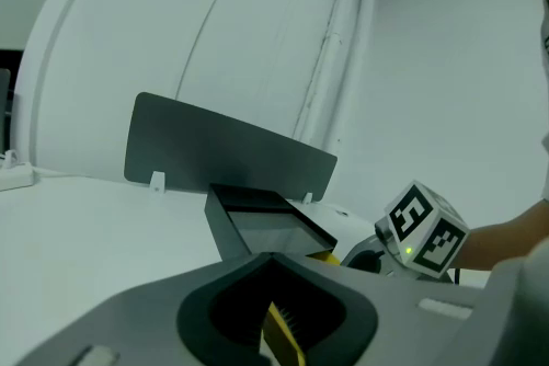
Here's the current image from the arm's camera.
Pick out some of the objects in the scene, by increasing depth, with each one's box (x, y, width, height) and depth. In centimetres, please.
black open box: [205, 184, 131, 76], 30.8 cm
gray desk divider panel: [124, 93, 212, 108], 44.2 cm

